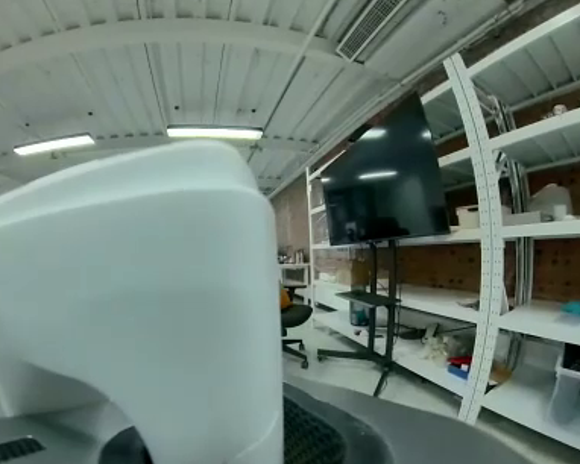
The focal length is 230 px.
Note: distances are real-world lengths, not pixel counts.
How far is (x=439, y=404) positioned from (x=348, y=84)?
124.07 inches

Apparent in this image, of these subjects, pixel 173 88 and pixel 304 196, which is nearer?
pixel 173 88

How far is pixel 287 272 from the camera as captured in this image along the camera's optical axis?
467.8cm

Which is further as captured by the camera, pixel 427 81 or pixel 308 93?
pixel 308 93

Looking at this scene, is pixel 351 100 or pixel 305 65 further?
pixel 351 100

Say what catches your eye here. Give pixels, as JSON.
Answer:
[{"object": "white handle", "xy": [134, 319]}]

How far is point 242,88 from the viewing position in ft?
8.171

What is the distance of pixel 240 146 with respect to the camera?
3933 mm

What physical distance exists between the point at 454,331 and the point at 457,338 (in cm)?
22.5

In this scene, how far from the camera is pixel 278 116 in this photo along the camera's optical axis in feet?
10.402

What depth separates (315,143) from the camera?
13.326 feet

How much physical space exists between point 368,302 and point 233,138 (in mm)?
3261

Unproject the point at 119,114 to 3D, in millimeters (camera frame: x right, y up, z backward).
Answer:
(-2182, 1650, -2389)

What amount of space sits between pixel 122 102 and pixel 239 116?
156.4cm

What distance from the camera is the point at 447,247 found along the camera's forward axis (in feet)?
5.829

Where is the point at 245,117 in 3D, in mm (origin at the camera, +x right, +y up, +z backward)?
(-602, 1666, -3119)

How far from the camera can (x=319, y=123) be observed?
11.402 feet

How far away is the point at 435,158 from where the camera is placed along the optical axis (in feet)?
3.184
